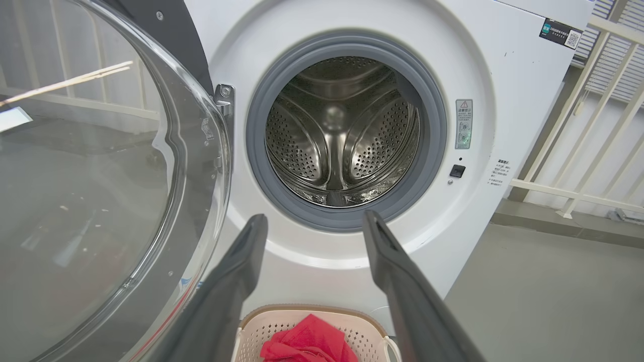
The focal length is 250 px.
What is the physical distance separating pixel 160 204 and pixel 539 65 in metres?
0.501

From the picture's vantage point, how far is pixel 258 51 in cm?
31.3

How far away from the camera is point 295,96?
589mm

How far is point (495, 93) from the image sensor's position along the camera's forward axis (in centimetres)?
32.9

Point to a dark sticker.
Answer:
(559, 33)

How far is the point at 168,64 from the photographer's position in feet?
0.559

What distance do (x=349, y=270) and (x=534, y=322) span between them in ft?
2.162

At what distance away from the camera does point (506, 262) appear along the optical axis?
93.6 cm

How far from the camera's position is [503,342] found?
0.608m

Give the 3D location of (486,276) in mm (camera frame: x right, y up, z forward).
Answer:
(571, -350, 835)

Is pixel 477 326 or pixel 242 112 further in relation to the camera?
pixel 477 326

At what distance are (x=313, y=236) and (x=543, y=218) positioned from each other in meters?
1.324

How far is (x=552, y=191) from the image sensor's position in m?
1.124

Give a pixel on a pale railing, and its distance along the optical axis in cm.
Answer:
(578, 191), 109.5 cm

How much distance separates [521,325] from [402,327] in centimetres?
90.2

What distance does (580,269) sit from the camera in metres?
0.966

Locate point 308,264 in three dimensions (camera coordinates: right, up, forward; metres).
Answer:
(-0.026, -0.165, 0.457)

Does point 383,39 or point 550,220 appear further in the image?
point 550,220

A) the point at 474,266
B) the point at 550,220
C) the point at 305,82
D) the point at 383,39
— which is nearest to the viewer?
the point at 383,39
